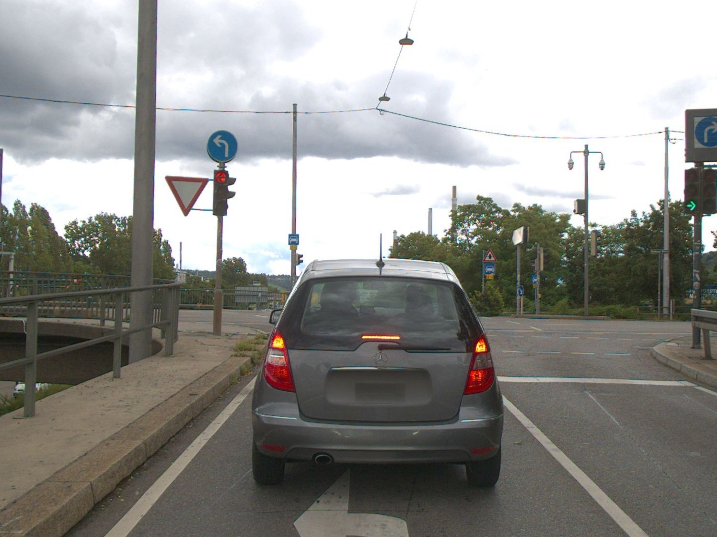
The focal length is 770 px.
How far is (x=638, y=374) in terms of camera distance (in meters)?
11.9

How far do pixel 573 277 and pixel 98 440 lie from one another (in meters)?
49.9

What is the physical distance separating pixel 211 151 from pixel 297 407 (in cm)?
1103

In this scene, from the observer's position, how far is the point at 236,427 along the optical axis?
7328 millimetres

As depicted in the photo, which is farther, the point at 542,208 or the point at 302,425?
the point at 542,208

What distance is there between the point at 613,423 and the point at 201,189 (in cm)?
976

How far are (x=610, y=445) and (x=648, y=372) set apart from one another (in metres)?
5.82

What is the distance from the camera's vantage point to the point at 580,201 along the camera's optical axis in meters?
29.0

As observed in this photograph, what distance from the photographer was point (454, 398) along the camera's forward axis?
16.5 feet

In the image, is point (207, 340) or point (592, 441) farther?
point (207, 340)

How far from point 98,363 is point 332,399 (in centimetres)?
1448

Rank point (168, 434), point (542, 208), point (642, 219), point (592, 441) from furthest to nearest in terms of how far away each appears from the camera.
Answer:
1. point (542, 208)
2. point (642, 219)
3. point (592, 441)
4. point (168, 434)

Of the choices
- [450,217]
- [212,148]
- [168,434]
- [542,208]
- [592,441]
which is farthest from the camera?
[450,217]

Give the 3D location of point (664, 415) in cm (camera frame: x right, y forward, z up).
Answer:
(331, 829, -152)

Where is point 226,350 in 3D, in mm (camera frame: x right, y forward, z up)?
(-2152, 12740, -1275)

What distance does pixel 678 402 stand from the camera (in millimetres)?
9143

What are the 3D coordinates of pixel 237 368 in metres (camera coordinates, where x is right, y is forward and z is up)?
(-1.62, 10.41, -1.27)

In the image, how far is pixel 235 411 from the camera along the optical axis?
26.8 ft

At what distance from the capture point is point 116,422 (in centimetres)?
667

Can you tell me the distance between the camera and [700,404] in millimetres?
9187

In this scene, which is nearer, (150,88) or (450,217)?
(150,88)

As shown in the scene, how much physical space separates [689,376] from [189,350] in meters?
7.89

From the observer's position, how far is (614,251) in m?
57.9
